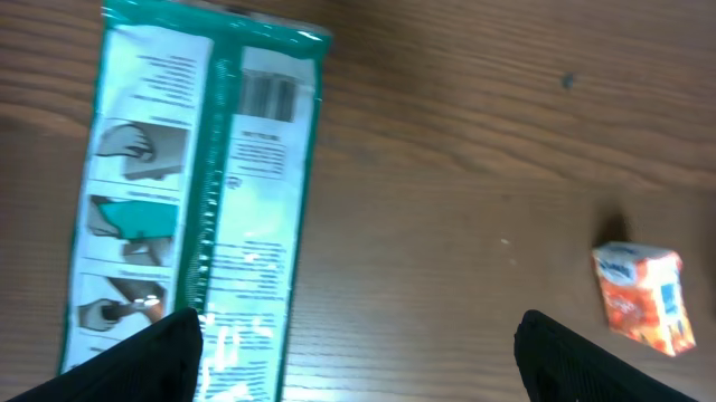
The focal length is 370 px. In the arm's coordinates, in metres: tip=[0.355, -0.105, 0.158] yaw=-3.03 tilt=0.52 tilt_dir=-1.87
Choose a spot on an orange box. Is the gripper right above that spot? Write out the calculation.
Orange box: at (638, 268)
Spot straight below the gripper: (306, 251)
Error right in the picture ~ 0.234 m
Error up in the picture ~ -0.010 m
Picture right, in the arm's axes = (cos(yaw), sin(yaw)) = (cos(-3.03), sin(-3.03)) = (-0.994, -0.111)
Picture up, in the arm's axes = (-sin(yaw), cos(yaw)) = (0.111, -0.994)
Move = error right * picture right + error up * picture up = 0.234 * (-0.994, -0.111) + (-0.010) * (0.111, -0.994) = (-0.234, -0.016) m
Goal = tip + move = (0.355, -0.105) + (-0.234, -0.016) = (0.121, -0.121) m
Distance to move = sqrt((-0.234)**2 + (-0.016)**2) = 0.235 m
Lined up (within 0.02 m)? 0.235 >= 0.02, so no
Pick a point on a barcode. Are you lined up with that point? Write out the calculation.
Barcode: at (270, 91)
Spot straight below the gripper: (306, 251)
Error right in the picture ~ -0.027 m
Error up in the picture ~ 0.107 m
Picture right, in the arm's axes = (cos(yaw), sin(yaw)) = (cos(-3.03), sin(-3.03)) = (-0.994, -0.111)
Picture up, in the arm's axes = (-sin(yaw), cos(yaw)) = (0.111, -0.994)
Move = error right * picture right + error up * picture up = -0.027 * (-0.994, -0.111) + 0.107 * (0.111, -0.994) = (0.039, -0.103) m
Goal = tip + move = (0.355, -0.105) + (0.039, -0.103) = (0.394, -0.208) m
Distance to move = sqrt(0.039**2 + (-0.103)**2) = 0.110 m
Lined up (within 0.02 m)? 0.110 >= 0.02, so no
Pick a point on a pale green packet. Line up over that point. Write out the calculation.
Pale green packet: at (207, 102)
Spot straight below the gripper: (306, 251)
Error right in the picture ~ -0.065 m
Error up in the picture ~ 0.097 m
Picture right, in the arm's axes = (cos(yaw), sin(yaw)) = (cos(-3.03), sin(-3.03)) = (-0.994, -0.111)
Picture up, in the arm's axes = (-sin(yaw), cos(yaw)) = (0.111, -0.994)
Move = error right * picture right + error up * picture up = -0.065 * (-0.994, -0.111) + 0.097 * (0.111, -0.994) = (0.075, -0.089) m
Goal = tip + move = (0.355, -0.105) + (0.075, -0.089) = (0.430, -0.194) m
Distance to move = sqrt(0.075**2 + (-0.089)**2) = 0.116 m
Lined up before the move (within 0.02 m)? 0.116 >= 0.02, so no
